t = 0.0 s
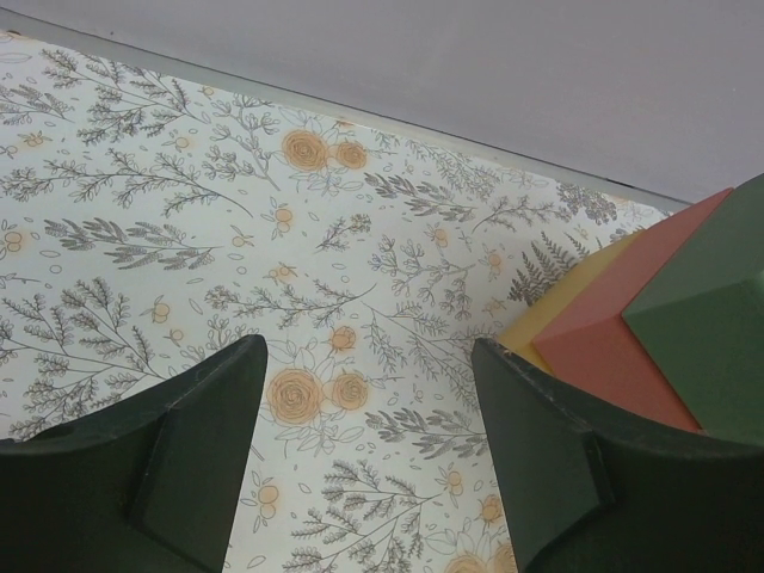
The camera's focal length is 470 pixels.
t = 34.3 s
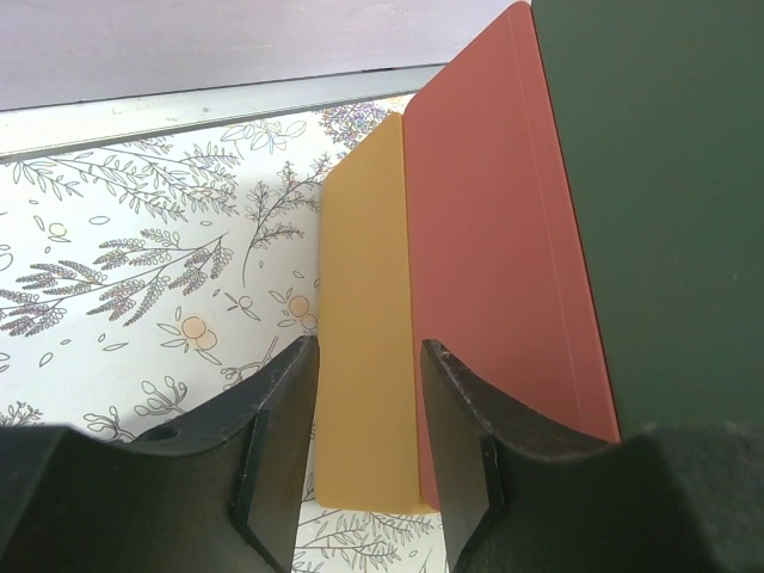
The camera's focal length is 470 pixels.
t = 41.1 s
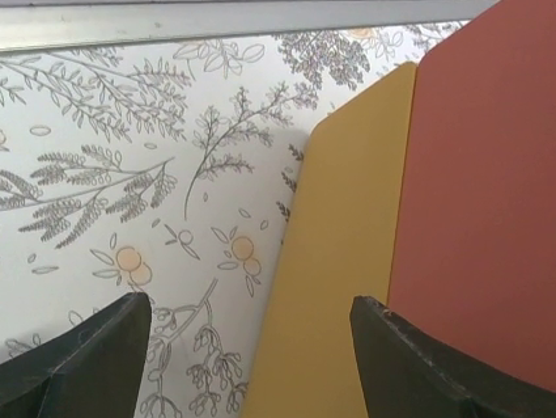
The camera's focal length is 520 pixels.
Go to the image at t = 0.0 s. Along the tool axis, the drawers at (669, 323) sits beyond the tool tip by 53 millimeters.
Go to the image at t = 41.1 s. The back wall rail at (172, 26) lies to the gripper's left.
